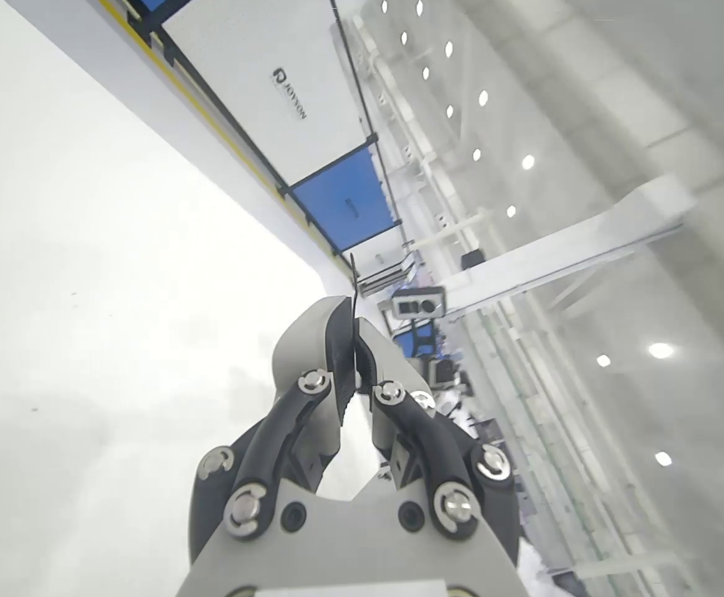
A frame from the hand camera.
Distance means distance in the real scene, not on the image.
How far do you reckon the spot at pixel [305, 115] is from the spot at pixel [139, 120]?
1.75 metres

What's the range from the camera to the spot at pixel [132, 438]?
0.21 metres

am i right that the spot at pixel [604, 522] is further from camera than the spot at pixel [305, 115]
yes

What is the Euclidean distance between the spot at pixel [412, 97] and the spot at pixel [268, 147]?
3.95 metres

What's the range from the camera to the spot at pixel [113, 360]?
0.22 metres

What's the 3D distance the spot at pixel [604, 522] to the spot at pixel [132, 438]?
5.61 metres

